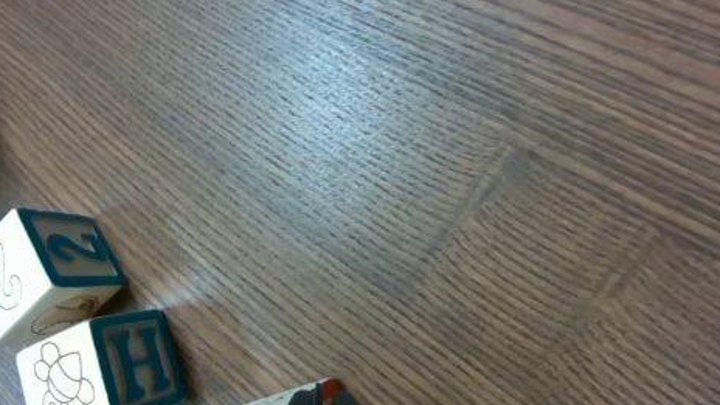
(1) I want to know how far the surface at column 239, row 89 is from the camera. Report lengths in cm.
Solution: Roughly 15.5cm.
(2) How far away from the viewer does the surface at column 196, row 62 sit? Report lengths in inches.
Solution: Roughly 6.4in.
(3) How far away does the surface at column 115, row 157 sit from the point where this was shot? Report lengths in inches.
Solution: Roughly 6.6in.
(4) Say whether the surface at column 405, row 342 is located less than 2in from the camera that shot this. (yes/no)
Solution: No.
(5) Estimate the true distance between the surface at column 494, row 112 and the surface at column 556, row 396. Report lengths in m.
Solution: Roughly 0.070m.
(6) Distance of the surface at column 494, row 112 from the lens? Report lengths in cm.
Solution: Roughly 13.0cm.
